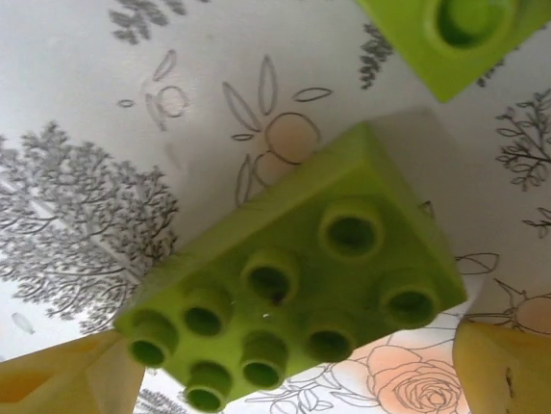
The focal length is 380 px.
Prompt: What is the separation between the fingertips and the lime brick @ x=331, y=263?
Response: approximately 40 millimetres

